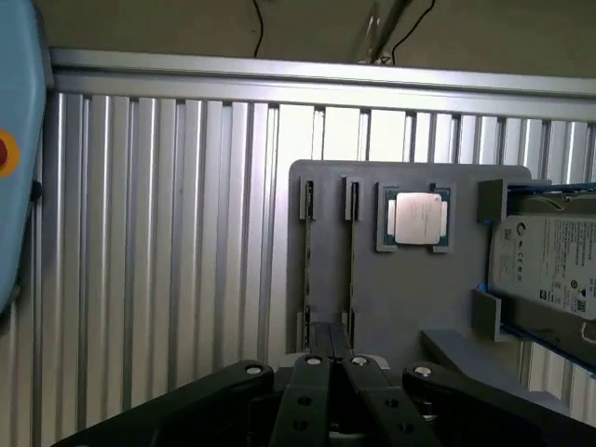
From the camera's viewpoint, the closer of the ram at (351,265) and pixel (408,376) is pixel (408,376).
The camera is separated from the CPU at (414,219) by 30.0cm.
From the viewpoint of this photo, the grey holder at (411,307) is 31.7cm away.
